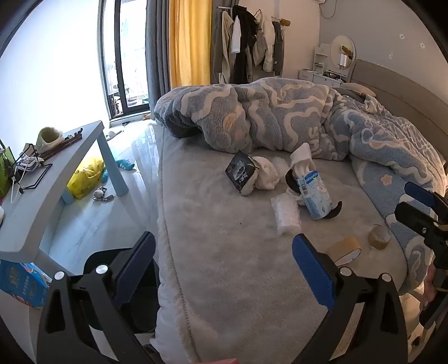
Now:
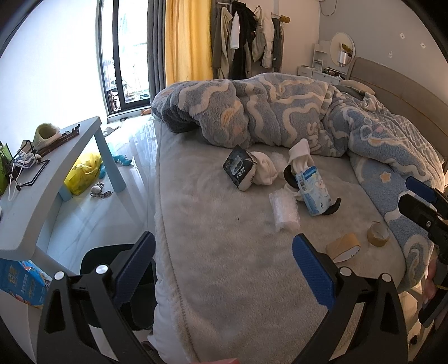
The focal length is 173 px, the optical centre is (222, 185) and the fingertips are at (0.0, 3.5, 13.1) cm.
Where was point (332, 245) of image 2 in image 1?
[333, 248]
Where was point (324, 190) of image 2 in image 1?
[326, 194]
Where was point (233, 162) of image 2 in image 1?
[235, 167]
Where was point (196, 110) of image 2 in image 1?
[198, 116]
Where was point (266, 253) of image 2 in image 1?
[268, 256]
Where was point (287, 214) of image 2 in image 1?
[288, 218]
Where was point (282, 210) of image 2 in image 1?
[283, 214]
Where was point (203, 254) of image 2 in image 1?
[205, 257]
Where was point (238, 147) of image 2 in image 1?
[240, 152]
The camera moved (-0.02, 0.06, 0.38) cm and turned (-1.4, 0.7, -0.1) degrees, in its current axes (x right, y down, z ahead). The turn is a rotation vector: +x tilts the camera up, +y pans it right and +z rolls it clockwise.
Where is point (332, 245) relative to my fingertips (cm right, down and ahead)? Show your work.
In image 1: (333, 248)
Lens distortion: too large to triangulate
Depth by eye ≈ 17.2 cm
Right of the camera ≈ 13.5 cm
Down from the camera ≈ 7.4 cm
From the fingertips = (right, down, depth) - fingertips = (13.5, 7.4, 17.2) - (0.0, 3.5, 13.1) = (13.5, 3.9, 4.1) cm
Between the fingers? no
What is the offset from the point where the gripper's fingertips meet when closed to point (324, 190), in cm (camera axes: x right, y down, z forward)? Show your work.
In image 1: (326, 194)
Lens distortion: too large to triangulate
Depth by eye ≈ 25.5 cm
Right of the camera ≈ 17.2 cm
Down from the camera ≈ 0.8 cm
From the fingertips = (right, down, depth) - fingertips = (17.2, 0.8, 25.5) - (0.0, 3.5, 13.1) = (17.2, -2.7, 12.4) cm
Between the fingers? no
